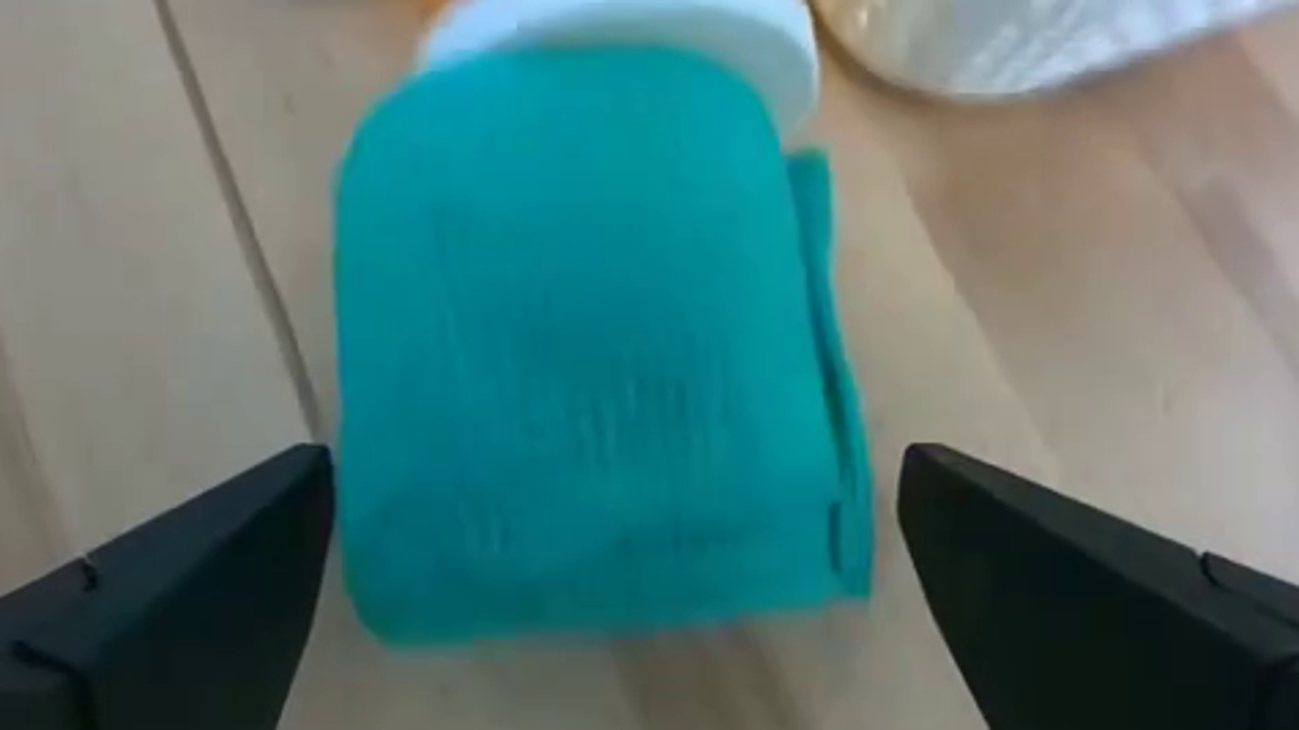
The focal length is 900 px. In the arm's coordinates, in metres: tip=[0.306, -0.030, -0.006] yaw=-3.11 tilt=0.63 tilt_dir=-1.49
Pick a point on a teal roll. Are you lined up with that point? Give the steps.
Teal roll: pixel (589, 386)
Where the gripper would land, going straight down: (641, 496)
Gap right in the picture ≈ -0.006 m
Gap up in the picture ≈ 0.007 m
Picture right, in the arm's axes = (cos(yaw), sin(yaw)) = (cos(-3.11), sin(-3.11)) = (-1.000, -0.032)
Picture up, in the arm's axes = (-sin(yaw), cos(yaw)) = (0.032, -1.000)
Move = gap right · picture right + gap up · picture up = -0.006 · (-1.000, -0.032) + 0.007 · (0.032, -1.000) = (0.006, -0.007) m
Goal = tip + move = (0.306, -0.030) + (0.006, -0.007) = (0.312, -0.037) m
Length of the move = √(0.006² + (-0.007)²) = 0.009 m
Lined up (within 0.02 m)? 0.009 < 0.02, so yes
